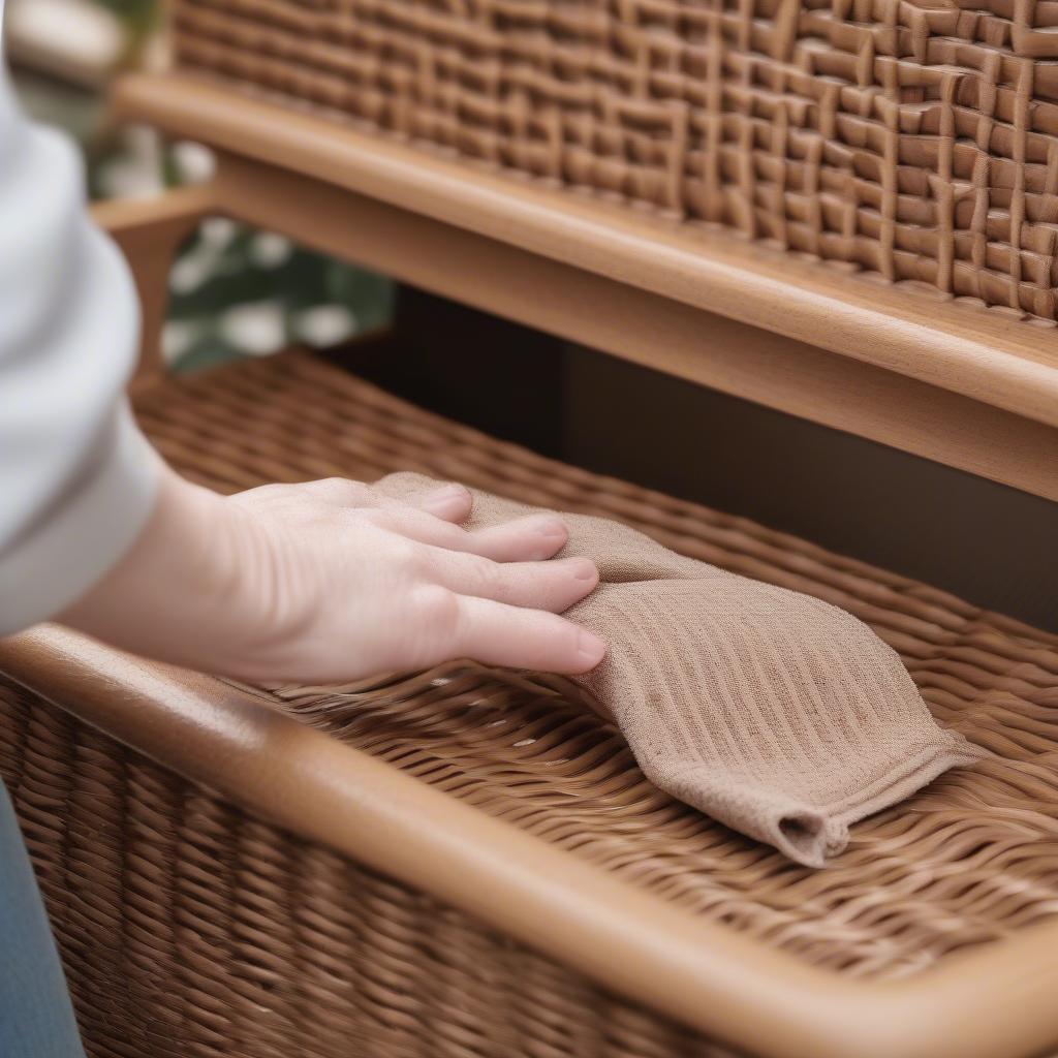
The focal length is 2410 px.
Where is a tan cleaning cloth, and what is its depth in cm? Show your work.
Location: (742, 690)
Edges: (395, 474), (907, 796)
Size in the image = sqrt((907 - 395)**2 + (796 - 474)**2) = 605 px
Actual size ~ 21.0 cm
Depth = focal length * actual size / size in the image = 2410 * 21.0 / 605 = 83.7 cm
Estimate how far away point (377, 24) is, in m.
1.083
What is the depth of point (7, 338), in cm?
63.9
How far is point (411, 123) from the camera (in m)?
1.088
